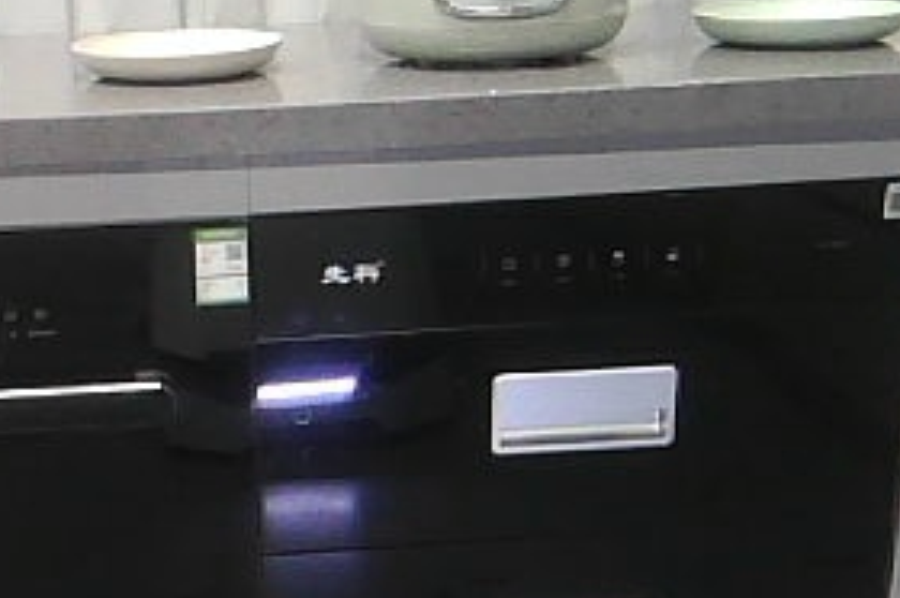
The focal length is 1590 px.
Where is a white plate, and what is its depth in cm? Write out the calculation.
Pixel: (191, 49)
Edge pixels: (75, 56), (271, 56)
Apparent size = 271 − 75 = 196 px
Real size ≈ 17.4 cm
Distance from the camera = focal length × real size / apparent size = 1590 × 17.4 / 196 = 141.2 cm
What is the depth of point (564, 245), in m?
1.342
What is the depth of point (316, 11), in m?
1.861
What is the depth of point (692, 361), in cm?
139.2
